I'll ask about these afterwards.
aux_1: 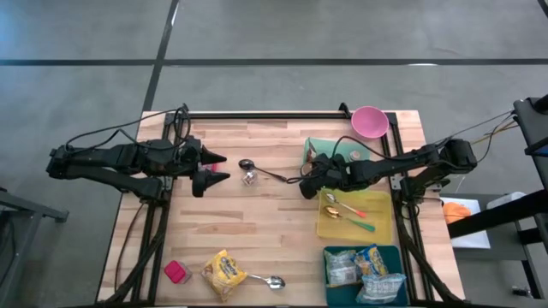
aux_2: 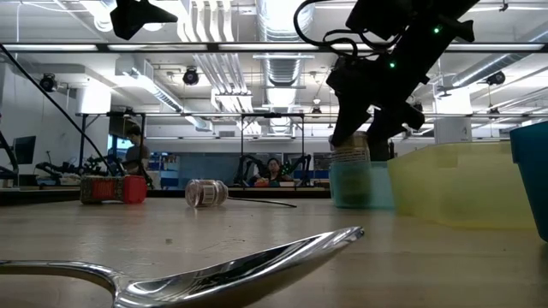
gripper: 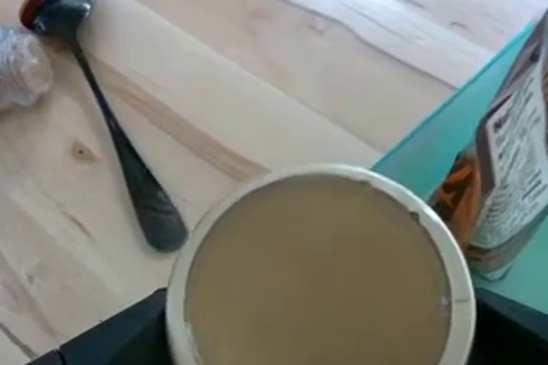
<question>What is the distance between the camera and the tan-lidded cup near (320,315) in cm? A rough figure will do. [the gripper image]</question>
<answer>approx. 9 centimetres</answer>
